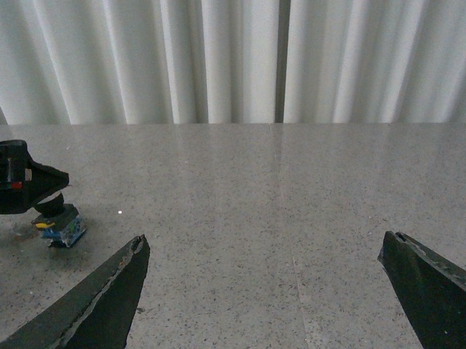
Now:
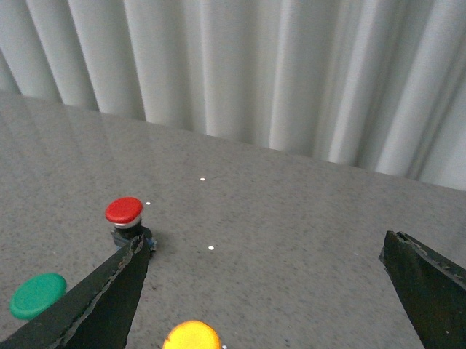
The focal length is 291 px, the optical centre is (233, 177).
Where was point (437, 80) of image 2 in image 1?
[222, 48]
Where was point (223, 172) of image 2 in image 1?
[85, 140]
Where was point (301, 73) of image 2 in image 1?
[134, 55]
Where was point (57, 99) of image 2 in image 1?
out of view
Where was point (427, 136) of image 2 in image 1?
[232, 89]
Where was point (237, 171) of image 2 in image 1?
[97, 138]
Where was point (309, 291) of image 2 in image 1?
[151, 183]
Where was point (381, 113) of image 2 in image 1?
[199, 78]
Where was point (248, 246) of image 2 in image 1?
[106, 172]
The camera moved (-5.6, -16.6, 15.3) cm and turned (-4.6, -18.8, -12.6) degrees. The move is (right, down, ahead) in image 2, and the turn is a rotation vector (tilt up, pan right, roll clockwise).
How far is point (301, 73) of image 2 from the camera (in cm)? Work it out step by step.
Same point in image 1: (134, 55)
Lens distortion: small
With the camera's turn undone = (134, 55) rotated by (4.6, 18.8, 12.6) degrees = (262, 24)
Parallax in y = 24 − 73 = -49 px
Pixels from centre = 24 − 177 = -153 px
Depth = (focal length × move down − pixels from centre × move ahead) ÷ parallax = (291 × (-16.6) − (-153) × 15.3) ÷ (-49) = (-4830.6 − (-2340.9)) ÷ (-49) = -2489.7 ÷ (-49) = 50.8 cm
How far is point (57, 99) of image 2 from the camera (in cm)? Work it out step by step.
Same point in image 1: out of view, so can't triangulate
Estimated depth ≈ 77.0 cm
